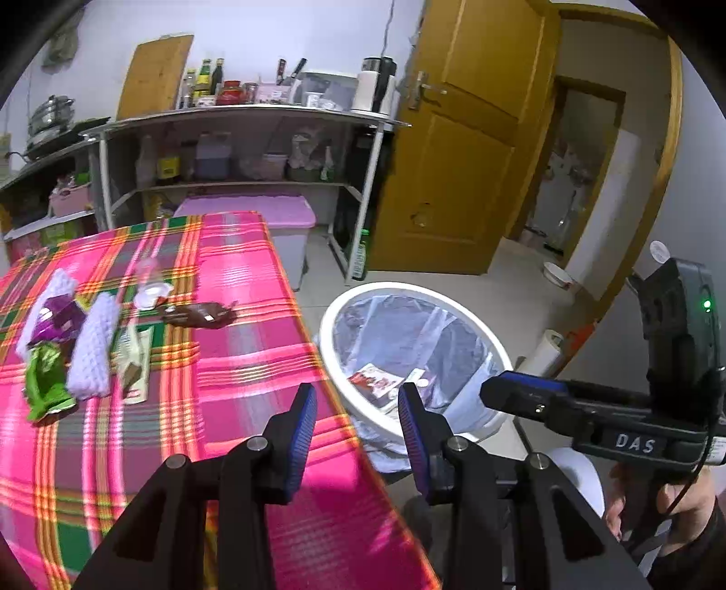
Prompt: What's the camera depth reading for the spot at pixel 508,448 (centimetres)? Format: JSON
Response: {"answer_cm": 72.8}

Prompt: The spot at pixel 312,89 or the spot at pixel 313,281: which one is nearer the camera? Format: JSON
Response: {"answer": "spot at pixel 312,89"}

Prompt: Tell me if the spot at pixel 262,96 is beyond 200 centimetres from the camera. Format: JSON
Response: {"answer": false}

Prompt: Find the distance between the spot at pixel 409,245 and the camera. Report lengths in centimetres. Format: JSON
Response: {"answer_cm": 131.8}

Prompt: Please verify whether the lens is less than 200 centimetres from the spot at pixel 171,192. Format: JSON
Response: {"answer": true}

